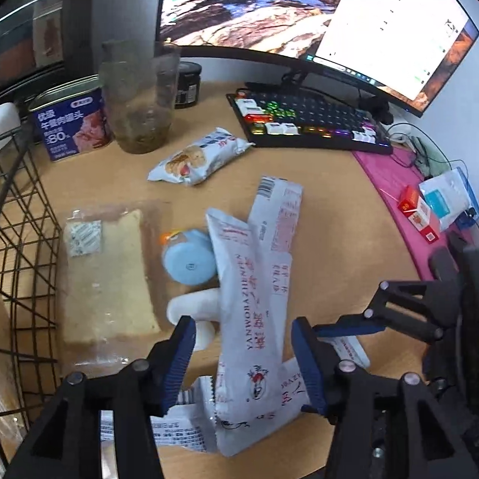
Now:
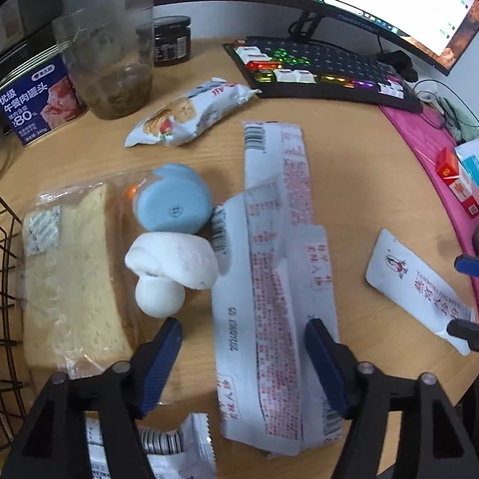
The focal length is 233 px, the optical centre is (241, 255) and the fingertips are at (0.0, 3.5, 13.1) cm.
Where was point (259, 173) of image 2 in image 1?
[260, 214]
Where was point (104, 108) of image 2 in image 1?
[131, 144]
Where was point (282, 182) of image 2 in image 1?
[274, 223]
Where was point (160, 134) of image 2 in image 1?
[180, 176]
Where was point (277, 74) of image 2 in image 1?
[268, 127]
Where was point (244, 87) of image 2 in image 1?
[242, 140]
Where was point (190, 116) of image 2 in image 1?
[202, 163]
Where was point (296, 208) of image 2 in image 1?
[277, 242]
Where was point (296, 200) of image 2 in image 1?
[280, 237]
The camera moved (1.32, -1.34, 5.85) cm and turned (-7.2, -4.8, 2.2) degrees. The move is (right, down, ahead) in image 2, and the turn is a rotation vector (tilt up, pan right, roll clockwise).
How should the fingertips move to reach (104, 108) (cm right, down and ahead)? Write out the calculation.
Match in image 1: (131, 144)
Lens distortion: too large to triangulate
Depth by eye ≈ 15.4 cm
Right of the camera ≈ -12.6 cm
Down from the camera ≈ -13.6 cm
From the fingertips = (right, down, depth) − fingertips = (-12.6, -13.6, 15.4) − (0.0, 3.5, 13.1) = (-12.6, -17.1, 2.3) cm
Between the fingers? no
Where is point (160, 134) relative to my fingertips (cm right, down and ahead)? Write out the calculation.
Match in image 1: (180, 176)
Lens distortion: too large to triangulate
Depth by eye ≈ 14.1 cm
Right of the camera ≈ -5.7 cm
Down from the camera ≈ -8.5 cm
From the fingertips = (right, down, depth) − fingertips = (-5.7, -8.5, 14.1) − (0.0, 3.5, 13.1) = (-5.7, -12.0, 1.0) cm
Between the fingers? no
